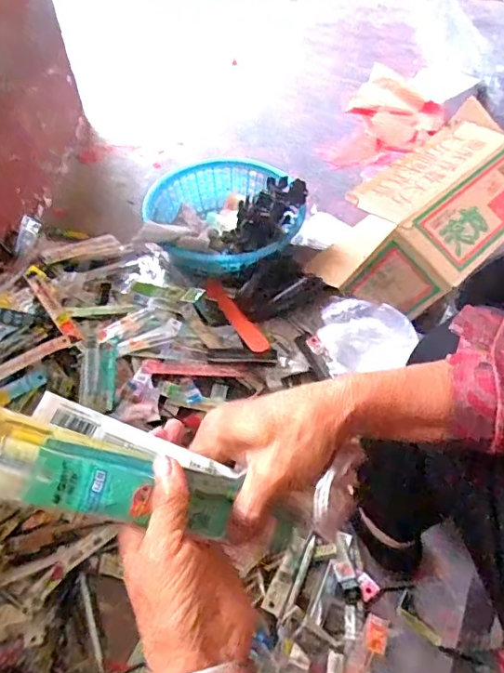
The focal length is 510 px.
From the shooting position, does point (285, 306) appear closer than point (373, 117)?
Yes

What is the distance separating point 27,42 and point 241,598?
4.125ft

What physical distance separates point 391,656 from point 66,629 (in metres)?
0.417

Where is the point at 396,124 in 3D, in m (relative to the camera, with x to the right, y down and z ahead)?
(0.380, -0.559, 1.355)

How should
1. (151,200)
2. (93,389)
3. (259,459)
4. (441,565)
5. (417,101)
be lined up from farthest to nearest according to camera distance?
(417,101), (151,200), (93,389), (441,565), (259,459)

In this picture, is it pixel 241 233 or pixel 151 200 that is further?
pixel 151 200

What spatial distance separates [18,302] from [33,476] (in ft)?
2.347

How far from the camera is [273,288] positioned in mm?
925

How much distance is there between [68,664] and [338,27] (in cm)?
200.8

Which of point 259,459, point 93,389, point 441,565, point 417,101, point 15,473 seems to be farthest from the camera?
point 417,101

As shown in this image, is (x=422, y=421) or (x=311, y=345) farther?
(x=311, y=345)

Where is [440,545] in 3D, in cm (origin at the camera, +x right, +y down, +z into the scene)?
(25.7, 28.5, 70.3)

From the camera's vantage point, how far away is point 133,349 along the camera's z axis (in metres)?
0.871

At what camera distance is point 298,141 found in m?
1.349

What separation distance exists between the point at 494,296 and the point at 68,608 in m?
0.815

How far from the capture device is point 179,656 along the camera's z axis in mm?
245

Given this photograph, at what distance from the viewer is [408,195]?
80.7 centimetres

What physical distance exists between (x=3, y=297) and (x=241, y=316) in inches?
16.38

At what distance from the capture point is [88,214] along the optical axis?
1.310m

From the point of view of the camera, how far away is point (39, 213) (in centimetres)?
120.9

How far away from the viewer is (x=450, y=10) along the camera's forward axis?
1494 millimetres

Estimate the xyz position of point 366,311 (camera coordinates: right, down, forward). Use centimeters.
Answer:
(19.4, -4.2, 86.8)

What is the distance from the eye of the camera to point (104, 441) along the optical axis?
0.293 meters
